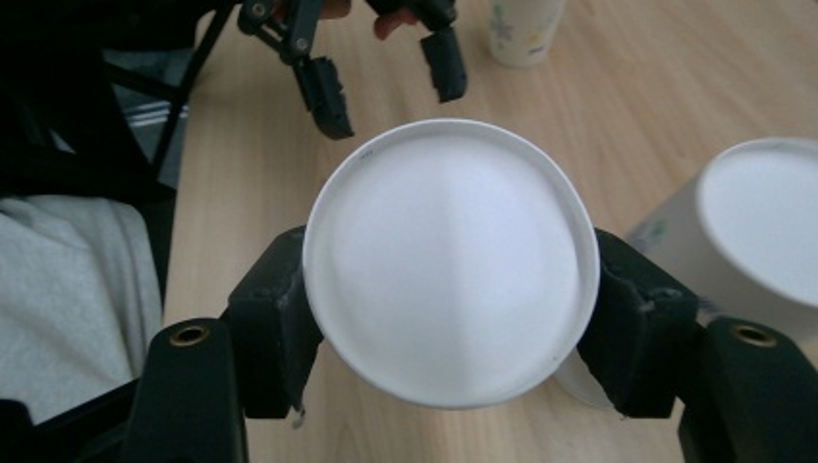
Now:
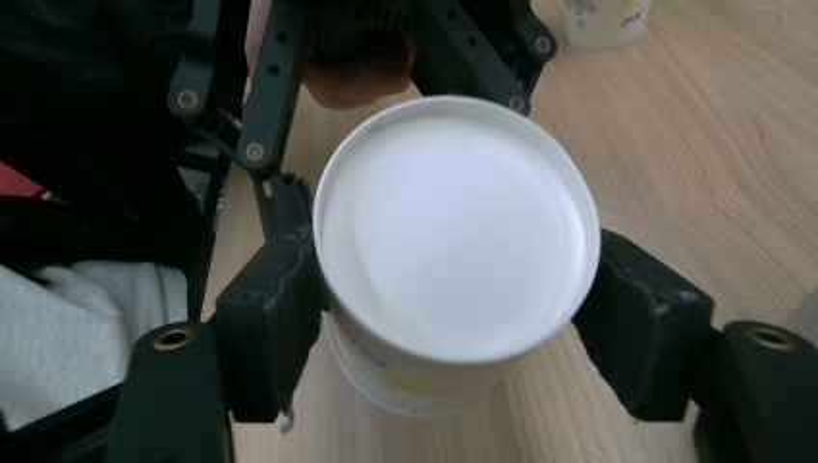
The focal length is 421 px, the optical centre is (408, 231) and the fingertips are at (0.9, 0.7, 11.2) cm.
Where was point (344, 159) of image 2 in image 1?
[331, 188]
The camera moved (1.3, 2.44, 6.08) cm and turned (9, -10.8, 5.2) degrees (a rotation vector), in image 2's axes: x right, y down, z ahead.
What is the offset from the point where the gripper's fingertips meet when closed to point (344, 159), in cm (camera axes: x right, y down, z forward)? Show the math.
Same point in image 1: (331, 188)
Lens distortion: small
Corrected for the turn = (331, 188) rotated by (-9, 10.8, -5.2) degrees = (411, 258)
Parallax in y = 258 - 159 = 99 px
Pixels from centre = 258 - 231 = 27 px
Depth = (focal length * move down - pixels from centre * move ahead) / parallax = (421 * 2.44 - 27 * 6.08) / 99 = (1027.24 - 164.16) / 99 = 863.08 / 99 = 8.7 cm
Right of the camera = (x - centre x) * depth / focal length = (344 - 408) * 8.7 / 421 = -1.3 cm
Down from the camera = (y - centre y) * depth / focal length = (159 - 231) * 8.7 / 421 = -1.5 cm
Offset = (right, down, depth) - fingertips = (-1.3, -1.5, 8.7) - (0.9, 0.7, 11.2) = (-2.2, -2.2, -2.5) cm
If I closed now, would that point be between the fingertips? no
